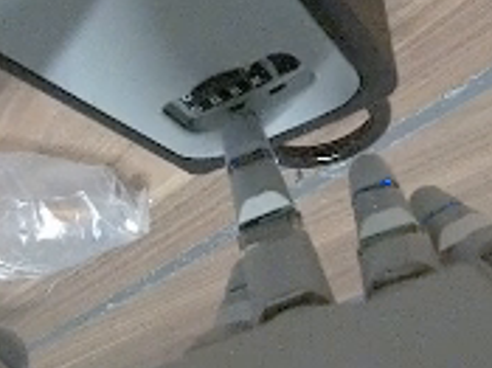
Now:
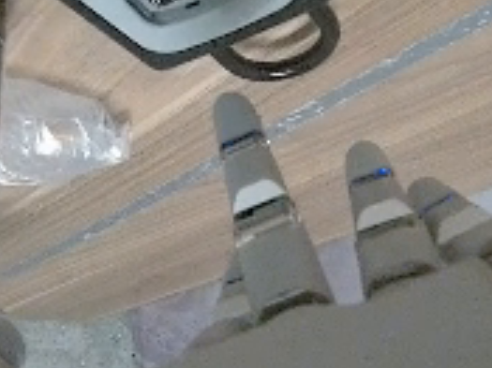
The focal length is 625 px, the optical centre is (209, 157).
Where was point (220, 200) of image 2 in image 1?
hidden
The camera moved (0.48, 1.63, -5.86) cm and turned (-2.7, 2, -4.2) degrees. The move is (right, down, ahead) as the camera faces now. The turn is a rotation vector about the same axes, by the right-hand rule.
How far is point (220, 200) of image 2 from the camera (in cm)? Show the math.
Same point in image 1: hidden, so can't triangulate
Depth by eye ≈ 54.6 cm
